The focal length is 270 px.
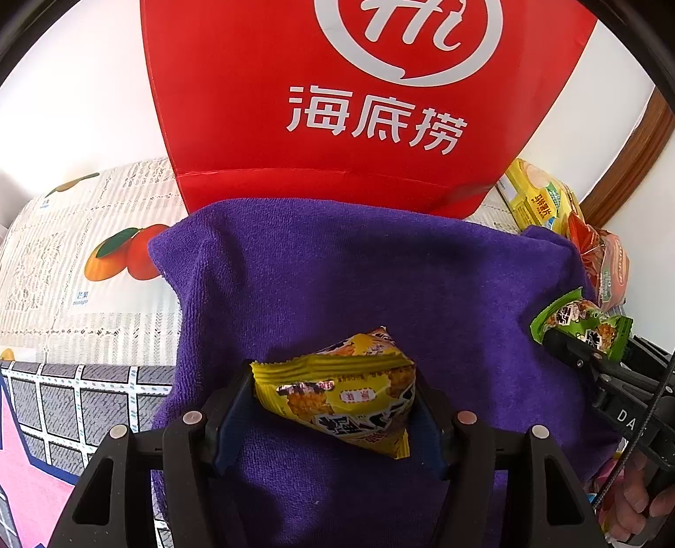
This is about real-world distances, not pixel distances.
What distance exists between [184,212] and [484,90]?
214mm

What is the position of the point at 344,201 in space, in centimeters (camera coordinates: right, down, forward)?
(0.5, -4.6, 16.6)

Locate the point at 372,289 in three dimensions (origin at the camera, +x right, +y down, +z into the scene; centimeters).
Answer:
(2.1, 0.9, 16.0)

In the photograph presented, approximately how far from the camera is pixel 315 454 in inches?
4.25

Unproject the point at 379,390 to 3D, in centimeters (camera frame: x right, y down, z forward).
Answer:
(1.4, 3.7, 8.0)

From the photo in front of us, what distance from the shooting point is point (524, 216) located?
0.249 meters

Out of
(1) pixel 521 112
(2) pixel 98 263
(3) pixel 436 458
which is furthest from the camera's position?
(2) pixel 98 263

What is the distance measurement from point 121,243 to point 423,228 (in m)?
0.216

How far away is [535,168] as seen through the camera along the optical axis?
0.801 feet

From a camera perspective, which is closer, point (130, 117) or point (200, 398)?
point (200, 398)

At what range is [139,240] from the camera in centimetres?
15.8

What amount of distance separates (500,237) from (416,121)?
0.375ft

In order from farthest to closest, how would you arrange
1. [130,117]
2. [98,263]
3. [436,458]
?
[130,117] → [98,263] → [436,458]

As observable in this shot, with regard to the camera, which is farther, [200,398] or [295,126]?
[295,126]

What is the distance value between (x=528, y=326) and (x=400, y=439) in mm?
153

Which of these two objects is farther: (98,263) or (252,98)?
(98,263)

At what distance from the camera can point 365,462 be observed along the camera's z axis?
110mm

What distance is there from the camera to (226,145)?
0.401ft

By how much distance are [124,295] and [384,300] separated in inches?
6.58

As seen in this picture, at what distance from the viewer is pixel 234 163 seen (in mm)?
133

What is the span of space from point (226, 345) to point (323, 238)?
7.9 cm

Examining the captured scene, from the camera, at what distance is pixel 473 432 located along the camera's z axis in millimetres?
62

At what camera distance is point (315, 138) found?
128 millimetres
